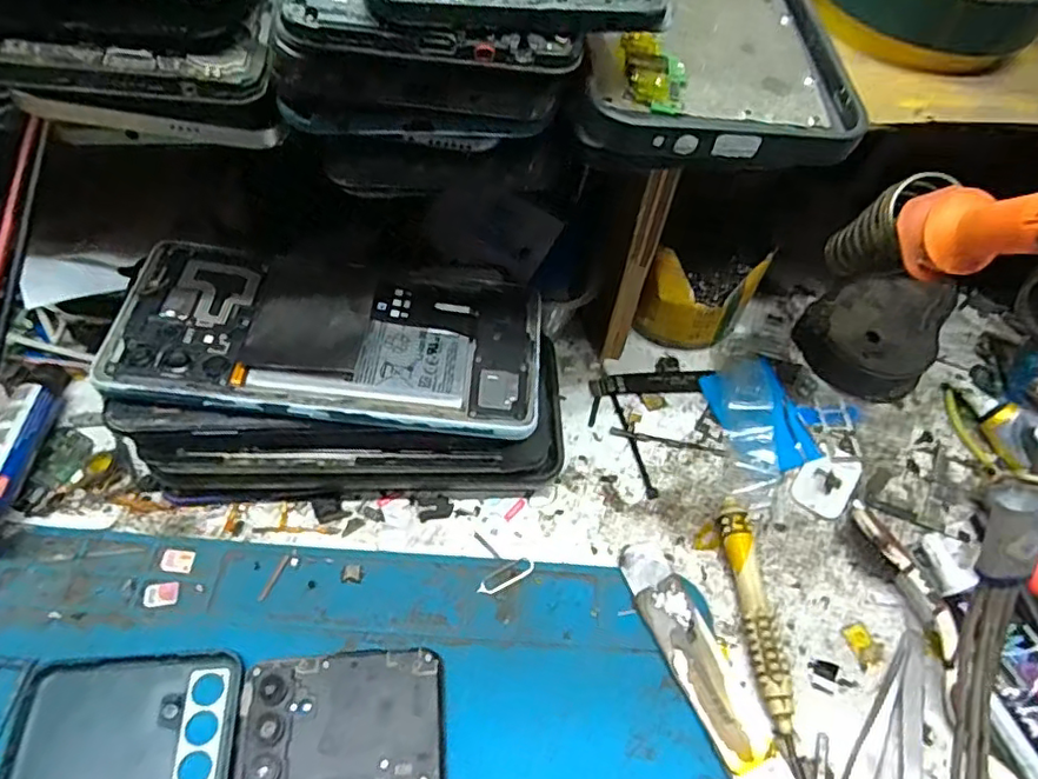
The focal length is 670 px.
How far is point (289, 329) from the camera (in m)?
0.252
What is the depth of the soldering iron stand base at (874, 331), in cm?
35.8
